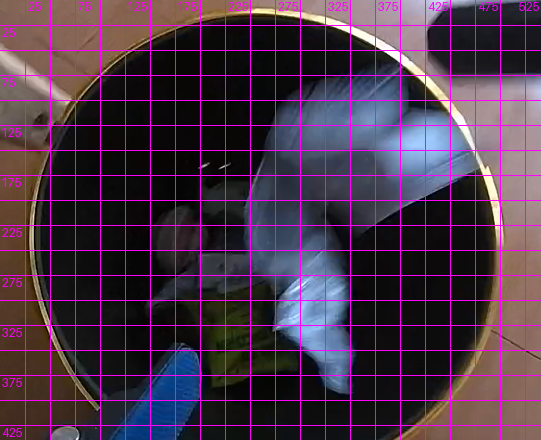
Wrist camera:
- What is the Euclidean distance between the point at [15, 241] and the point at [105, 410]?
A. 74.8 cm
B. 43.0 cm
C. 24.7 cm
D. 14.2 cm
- B.
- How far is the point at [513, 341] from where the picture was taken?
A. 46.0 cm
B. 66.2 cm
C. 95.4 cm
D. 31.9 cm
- A.
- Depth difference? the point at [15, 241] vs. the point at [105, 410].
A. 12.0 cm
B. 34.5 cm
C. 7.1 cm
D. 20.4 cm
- B.
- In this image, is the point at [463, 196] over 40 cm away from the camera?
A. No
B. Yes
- A.
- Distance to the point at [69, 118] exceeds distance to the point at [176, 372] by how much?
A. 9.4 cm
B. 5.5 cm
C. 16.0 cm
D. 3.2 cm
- A.
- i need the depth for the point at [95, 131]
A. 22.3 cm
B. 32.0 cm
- A.
